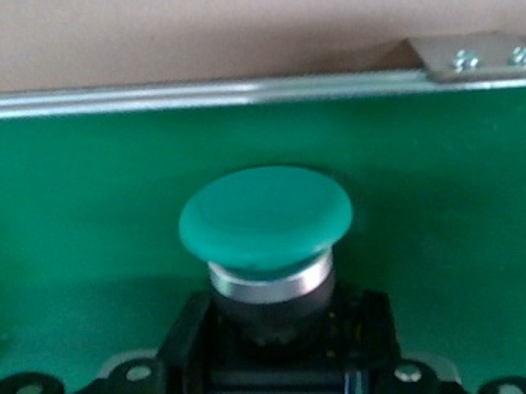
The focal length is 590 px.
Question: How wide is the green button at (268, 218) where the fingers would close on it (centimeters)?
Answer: Around 3.9 centimeters, I'd say.

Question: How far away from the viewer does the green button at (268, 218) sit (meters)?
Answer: 0.133 meters or so.

